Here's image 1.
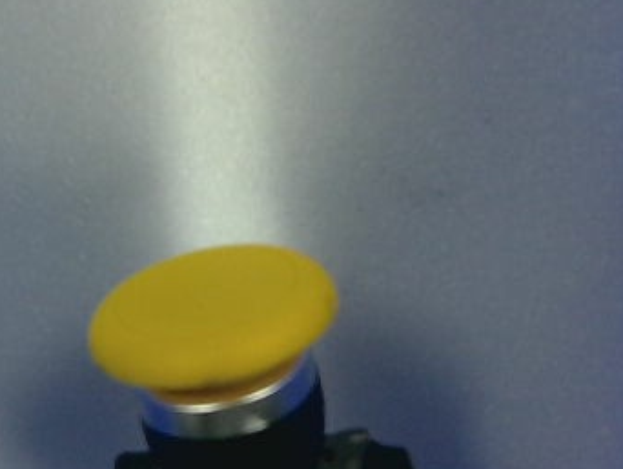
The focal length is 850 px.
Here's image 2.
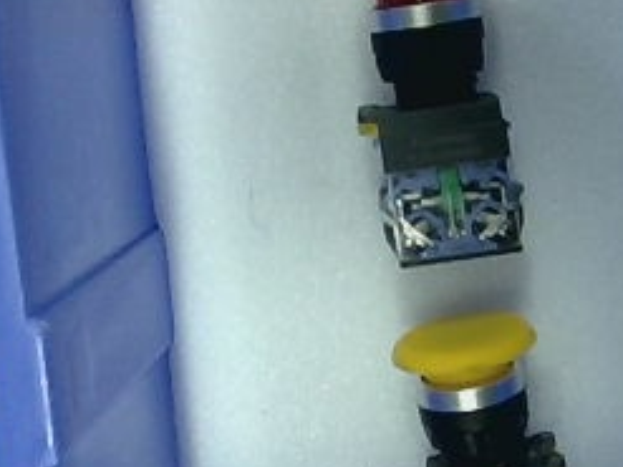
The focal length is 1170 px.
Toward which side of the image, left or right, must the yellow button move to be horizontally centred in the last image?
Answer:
left
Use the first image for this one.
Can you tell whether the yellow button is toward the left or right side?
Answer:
left
